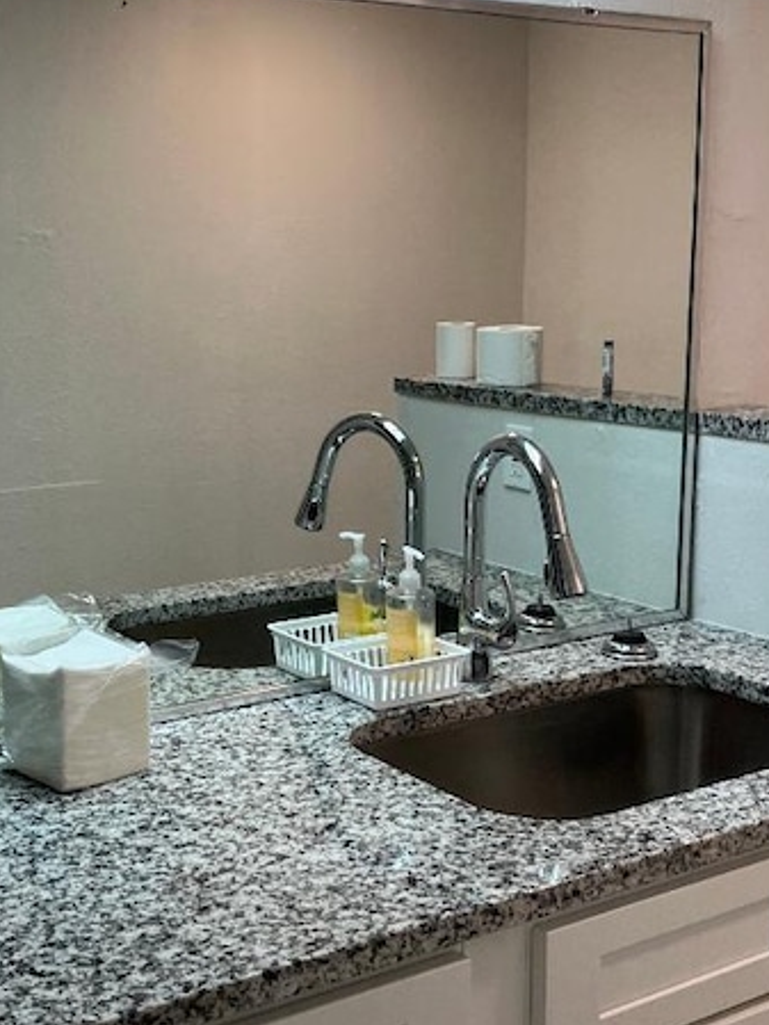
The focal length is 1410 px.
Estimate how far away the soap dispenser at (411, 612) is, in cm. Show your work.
Opposite edges: (409, 546), (409, 662)
Real span ≈ 14.9 cm
Span in the image = 662 - 546 = 116 px
Depth = focal length × real span / span in the image = 1410 × 14.9 / 116 = 181.1 cm
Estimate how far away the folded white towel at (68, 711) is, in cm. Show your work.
Opposite edges: (78, 630), (78, 791)
Real span ≈ 17.2 cm
Span in the image = 791 - 630 = 161 px
Depth = focal length × real span / span in the image = 1410 × 17.2 / 161 = 150.6 cm
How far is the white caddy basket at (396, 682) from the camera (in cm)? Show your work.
Opposite edges: (326, 674), (468, 674)
Real span ≈ 18.0 cm
Span in the image = 468 - 326 = 142 px
Depth = focal length × real span / span in the image = 1410 × 18.0 / 142 = 178.7 cm
